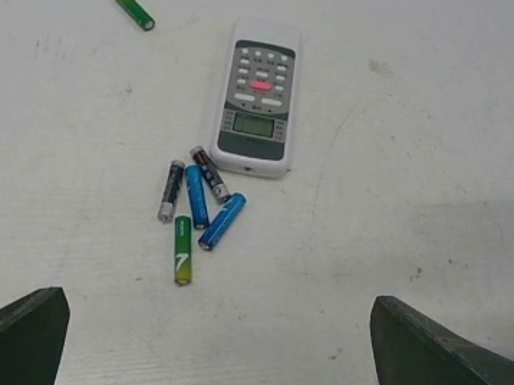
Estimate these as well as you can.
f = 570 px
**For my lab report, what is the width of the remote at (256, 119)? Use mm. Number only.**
53

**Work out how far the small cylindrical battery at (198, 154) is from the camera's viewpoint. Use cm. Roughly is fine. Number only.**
37

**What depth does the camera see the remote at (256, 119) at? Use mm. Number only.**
382

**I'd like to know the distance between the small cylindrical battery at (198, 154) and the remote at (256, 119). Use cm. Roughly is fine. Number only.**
5

